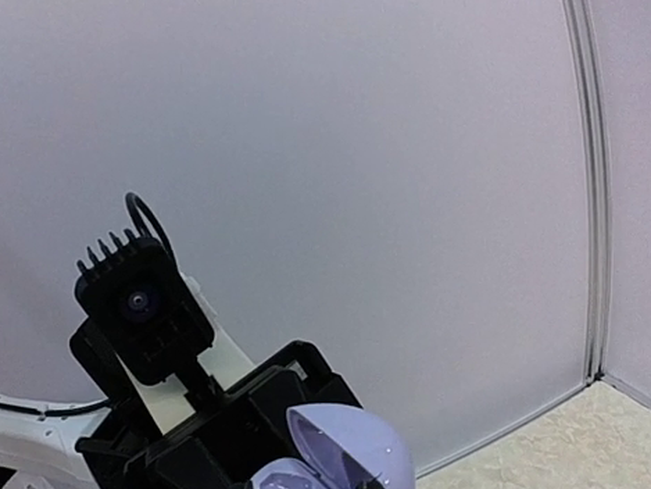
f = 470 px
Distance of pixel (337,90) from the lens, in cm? It's roughly 54.4 centimeters from the lens.
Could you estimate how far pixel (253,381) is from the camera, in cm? The depth is 18.4 centimeters.
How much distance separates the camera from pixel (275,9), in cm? Roughly 50.0 centimeters.
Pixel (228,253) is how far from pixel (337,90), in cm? Straight line: 23.1 centimeters.
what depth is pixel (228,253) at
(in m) The camera is 0.541 meters from pixel (228,253).
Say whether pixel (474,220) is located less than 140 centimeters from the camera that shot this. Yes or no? Yes
